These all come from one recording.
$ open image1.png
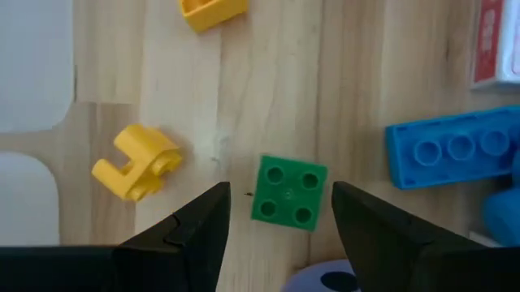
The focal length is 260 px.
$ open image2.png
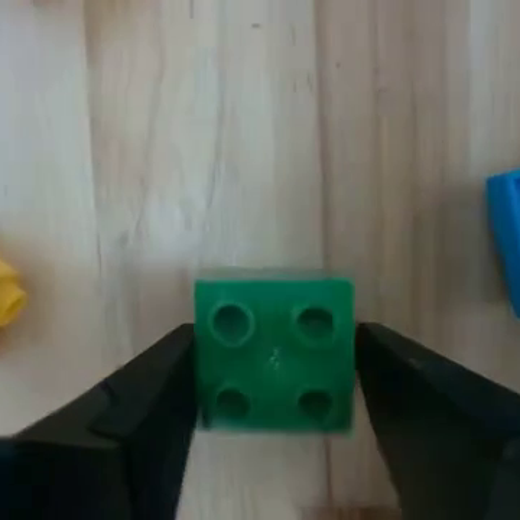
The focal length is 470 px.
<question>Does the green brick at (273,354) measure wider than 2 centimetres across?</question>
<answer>yes</answer>
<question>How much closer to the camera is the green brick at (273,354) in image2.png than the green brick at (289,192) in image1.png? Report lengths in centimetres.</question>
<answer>3.5 centimetres</answer>
